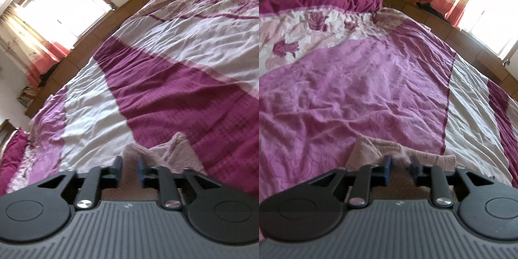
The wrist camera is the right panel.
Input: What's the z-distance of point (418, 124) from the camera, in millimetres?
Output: Approx. 319 millimetres
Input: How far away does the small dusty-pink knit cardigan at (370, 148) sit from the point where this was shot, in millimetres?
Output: Approx. 205 millimetres
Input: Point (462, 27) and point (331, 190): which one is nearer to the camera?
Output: Point (331, 190)
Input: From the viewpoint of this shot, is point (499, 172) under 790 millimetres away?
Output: Yep
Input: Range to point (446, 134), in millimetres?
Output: Approx. 345 millimetres
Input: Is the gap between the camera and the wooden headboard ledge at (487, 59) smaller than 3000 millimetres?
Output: Yep
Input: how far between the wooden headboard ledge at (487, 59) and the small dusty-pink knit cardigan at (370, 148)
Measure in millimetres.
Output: Approx. 2346 millimetres
